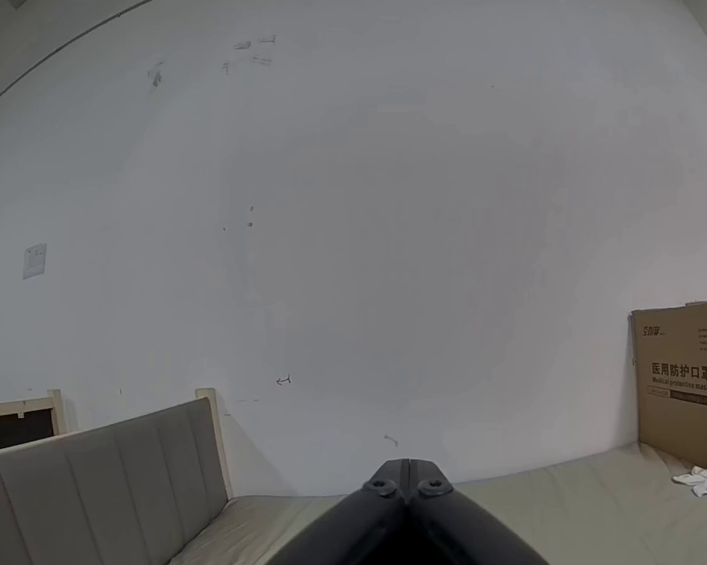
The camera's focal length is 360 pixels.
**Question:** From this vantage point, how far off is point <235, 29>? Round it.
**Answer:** ~56 inches

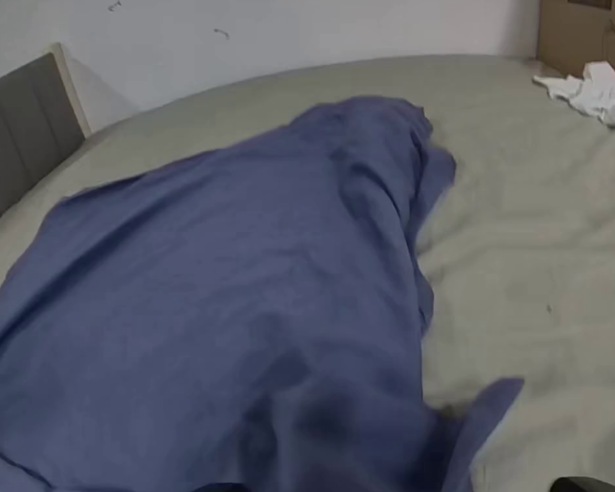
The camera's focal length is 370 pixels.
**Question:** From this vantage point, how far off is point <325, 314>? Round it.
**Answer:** ~9 inches

